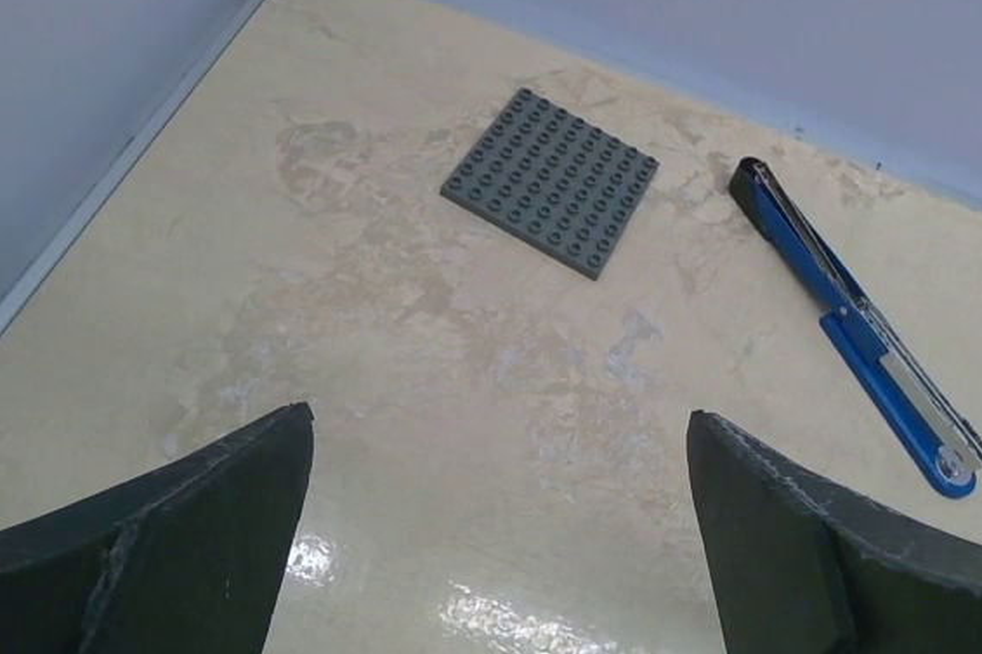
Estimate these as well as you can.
Prompt: width of the grey studded plate?
Response: 0.125 metres.

Prompt: Can you tell how far the grey studded plate is from the camera?
Response: 0.501 metres.

